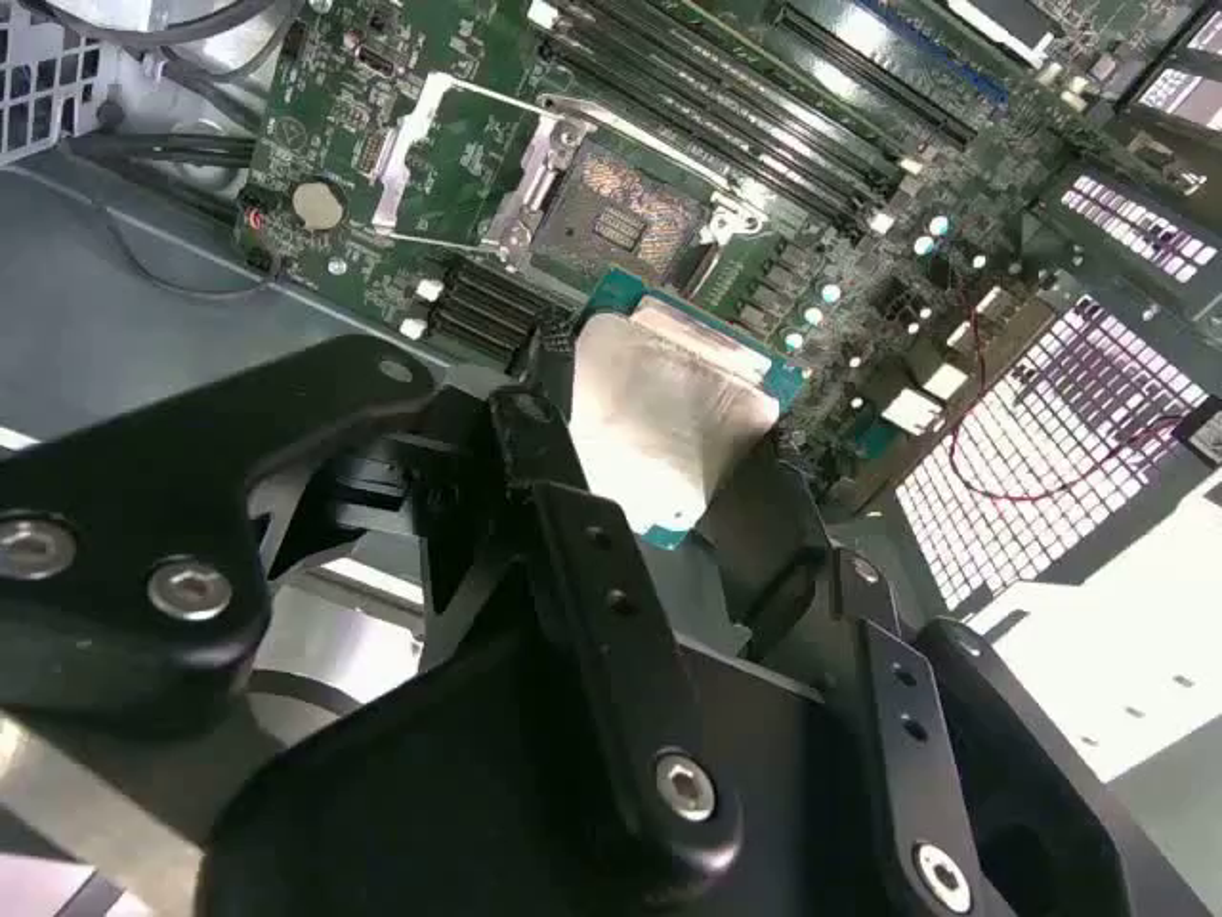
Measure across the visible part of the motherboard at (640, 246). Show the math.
Real span ~ 33.2 cm
Edge pixels: (241, 246), (1026, 246)
Span in pixels = 1026 - 241 = 785 px
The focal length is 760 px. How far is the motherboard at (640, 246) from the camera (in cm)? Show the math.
Distance from the camera = focal length * real span / span in pixels = 760 * 33.2 / 785 = 32.1 cm
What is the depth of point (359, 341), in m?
0.10
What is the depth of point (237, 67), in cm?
29.6
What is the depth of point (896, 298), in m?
0.33
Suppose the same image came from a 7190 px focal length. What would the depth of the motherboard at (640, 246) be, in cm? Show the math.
Distance from the camera = focal length * real span / span in pixels = 7190 * 33.2 / 785 = 304.1 cm
